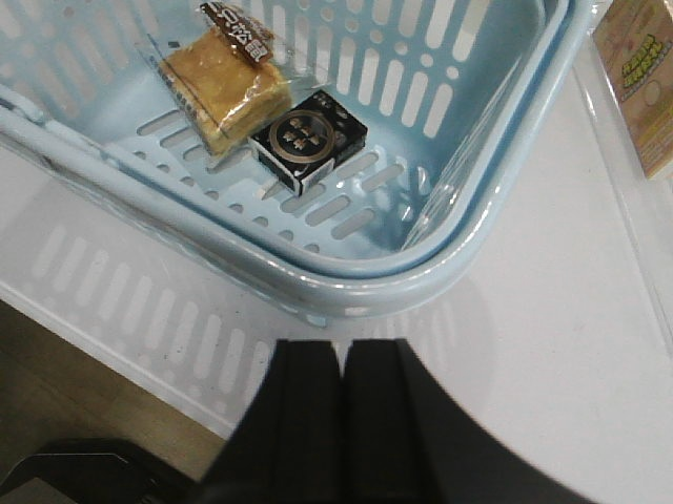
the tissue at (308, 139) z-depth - 38.7 cm
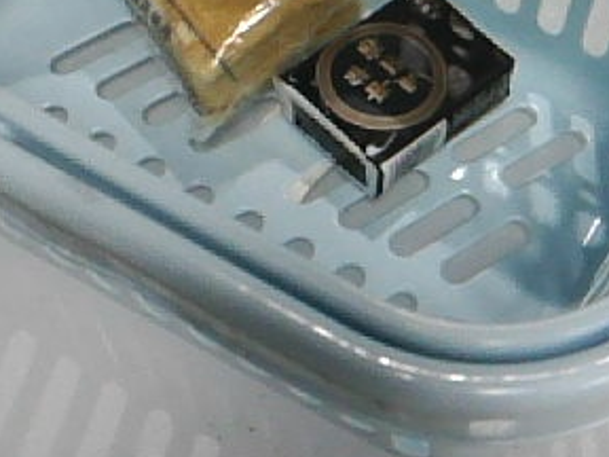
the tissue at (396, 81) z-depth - 39.0 cm
